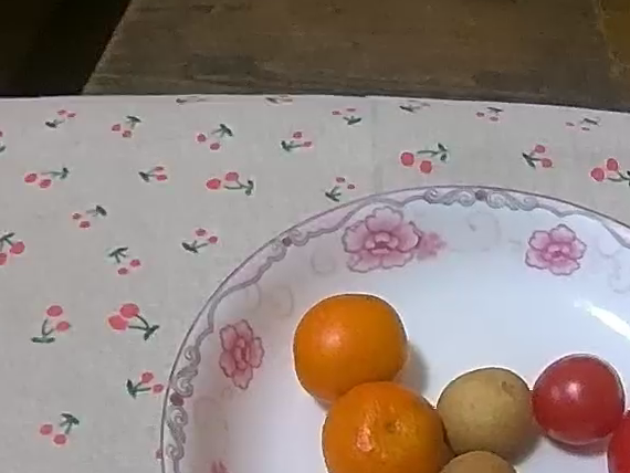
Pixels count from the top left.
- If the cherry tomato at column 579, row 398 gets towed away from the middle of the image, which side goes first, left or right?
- Right.
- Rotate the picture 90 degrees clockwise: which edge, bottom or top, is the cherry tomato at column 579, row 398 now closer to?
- Bottom.
